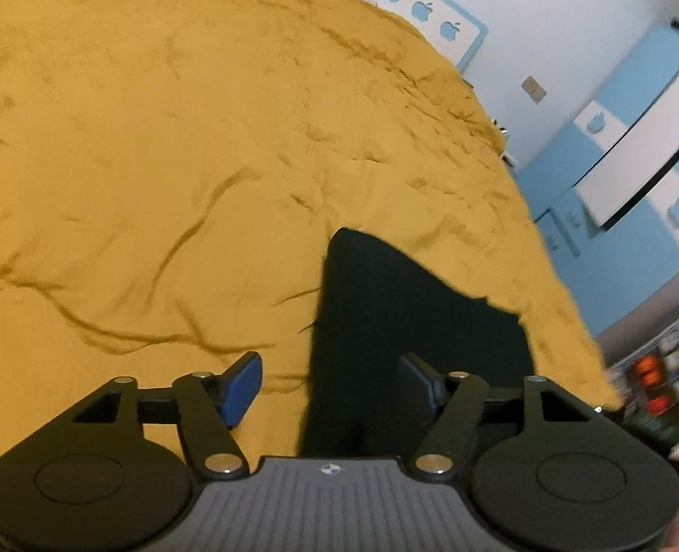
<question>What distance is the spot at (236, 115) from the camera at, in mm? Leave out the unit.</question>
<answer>366</answer>
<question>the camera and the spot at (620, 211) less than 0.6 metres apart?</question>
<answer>no</answer>
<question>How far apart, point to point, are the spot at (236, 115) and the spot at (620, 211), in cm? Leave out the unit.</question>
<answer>175.3</answer>
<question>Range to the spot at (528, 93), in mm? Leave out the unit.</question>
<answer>1674</answer>
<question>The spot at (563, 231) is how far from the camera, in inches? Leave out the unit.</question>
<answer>65.0</answer>
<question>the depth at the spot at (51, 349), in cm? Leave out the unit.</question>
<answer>14.9</answer>
